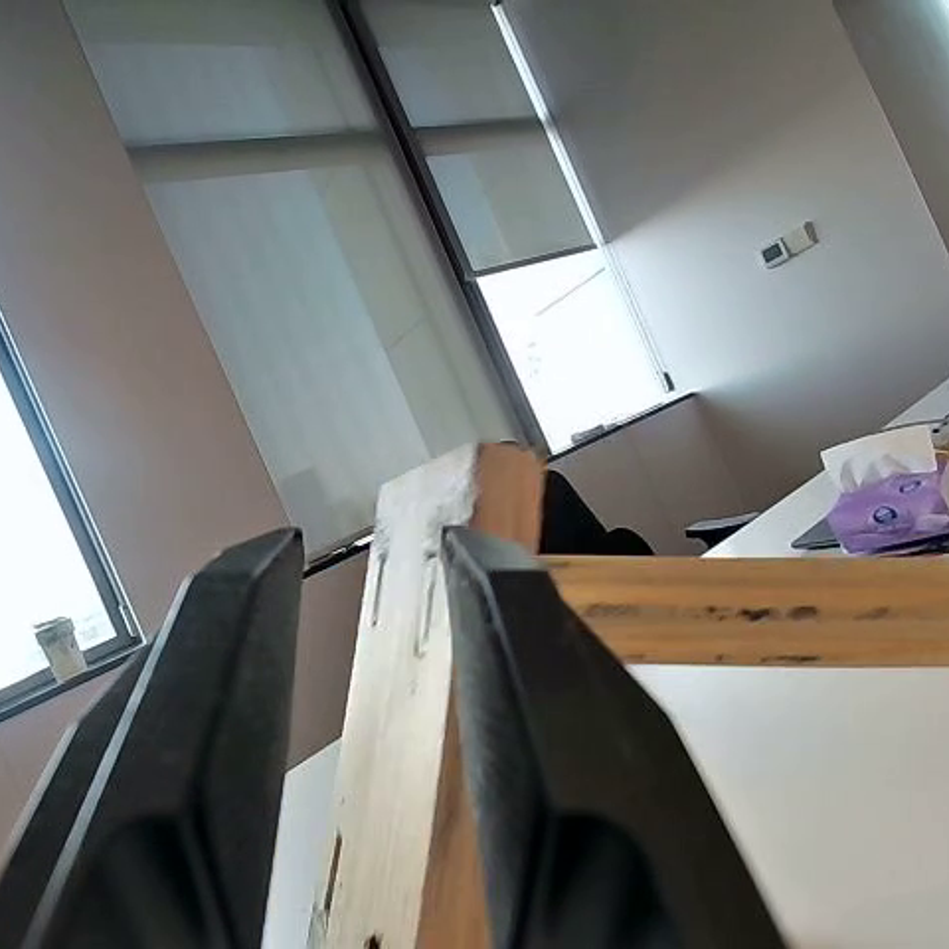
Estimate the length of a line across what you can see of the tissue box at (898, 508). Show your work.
Physical size ≈ 8.0 cm
Endpoints: (888, 475), (910, 543)
Apparent size = √((910 - 888)² + (543 - 475)²) = 71 px
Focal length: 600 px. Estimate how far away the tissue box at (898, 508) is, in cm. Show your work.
Distance from the camera = focal length · physical size / apparent size = 600 · 8.0 / 71 = 67.6 cm
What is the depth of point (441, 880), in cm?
9.4
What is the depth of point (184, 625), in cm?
6.8
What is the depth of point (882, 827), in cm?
36.1
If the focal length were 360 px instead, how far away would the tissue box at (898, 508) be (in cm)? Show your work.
Distance from the camera = focal length · physical size / apparent size = 360 · 8.0 / 71 = 40.6 cm
